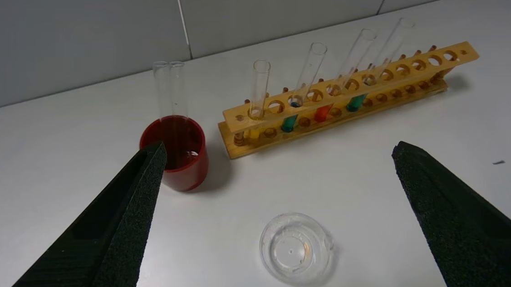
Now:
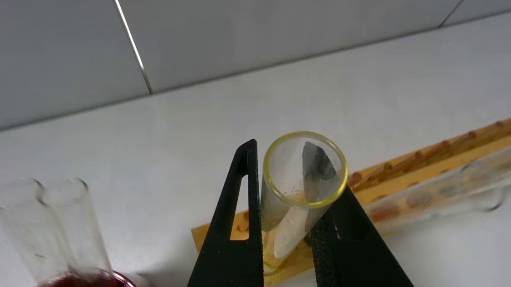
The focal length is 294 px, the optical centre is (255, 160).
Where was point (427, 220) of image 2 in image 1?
[357, 123]
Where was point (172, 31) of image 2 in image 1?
[206, 19]
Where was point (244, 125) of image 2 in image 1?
[247, 75]
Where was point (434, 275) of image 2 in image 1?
[359, 151]
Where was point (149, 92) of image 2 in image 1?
[191, 58]
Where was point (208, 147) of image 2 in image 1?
[226, 87]
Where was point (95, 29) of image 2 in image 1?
[168, 18]
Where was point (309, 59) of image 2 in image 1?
[288, 37]
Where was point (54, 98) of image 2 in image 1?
[140, 60]
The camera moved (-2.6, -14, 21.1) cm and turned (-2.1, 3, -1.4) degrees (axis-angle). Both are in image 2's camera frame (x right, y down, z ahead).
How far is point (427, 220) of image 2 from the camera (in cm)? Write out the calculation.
In image 1: (357, 123)
Lens distortion: small
Corrected for the turn = (357, 123) rotated by (2.1, -3, 1.4) degrees = (342, 115)
Parallax in y = 115 - 220 = -105 px
Pixels from centre = 115 - 160 = -45 px
Depth = (focal length * move down - pixels from centre * move ahead) / parallax = (294 * (-14) - (-45) * 21.1) / (-105) = (-4116 - (-949.5)) / (-105) = -3166.5 / (-105) = 30.2 cm
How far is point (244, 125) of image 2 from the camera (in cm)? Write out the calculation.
In image 1: (247, 75)
Lens distortion: small
Corrected for the turn = (247, 75) rotated by (2.1, -3, 1.4) degrees = (234, 63)
Parallax in y = 63 - 125 = -62 px
Pixels from centre = 63 - 160 = -97 px
Depth = (focal length * move down - pixels from centre * move ahead) / parallax = (294 * (-14) - (-97) * 21.1) / (-62) = (-4116 - (-2046.7)) / (-62) = -2069.3 / (-62) = 33.4 cm
